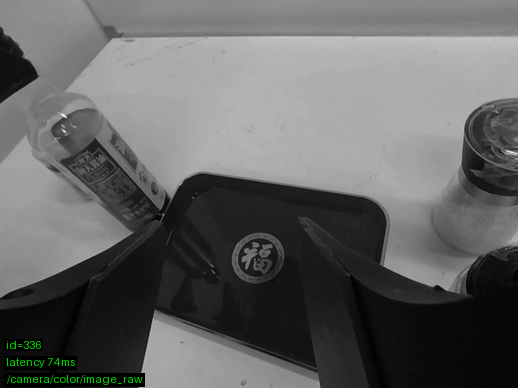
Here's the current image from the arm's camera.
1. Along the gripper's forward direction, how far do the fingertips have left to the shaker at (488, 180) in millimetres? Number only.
64
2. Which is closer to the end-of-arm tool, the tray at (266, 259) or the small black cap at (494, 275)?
small black cap
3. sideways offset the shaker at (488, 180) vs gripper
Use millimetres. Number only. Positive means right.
+171
